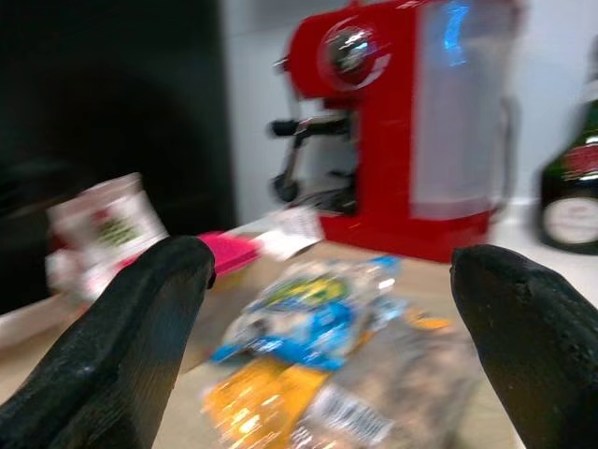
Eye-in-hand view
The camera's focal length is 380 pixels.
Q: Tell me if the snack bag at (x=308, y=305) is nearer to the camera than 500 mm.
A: yes
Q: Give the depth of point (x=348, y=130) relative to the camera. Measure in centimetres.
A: approximately 50.3 cm
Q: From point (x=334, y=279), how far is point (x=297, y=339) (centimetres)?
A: approximately 5.9 cm
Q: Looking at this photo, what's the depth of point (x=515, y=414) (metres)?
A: approximately 0.075 m
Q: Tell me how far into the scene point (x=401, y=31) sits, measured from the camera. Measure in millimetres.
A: approximately 373 mm
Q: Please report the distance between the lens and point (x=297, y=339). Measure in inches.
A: approximately 8.4 in
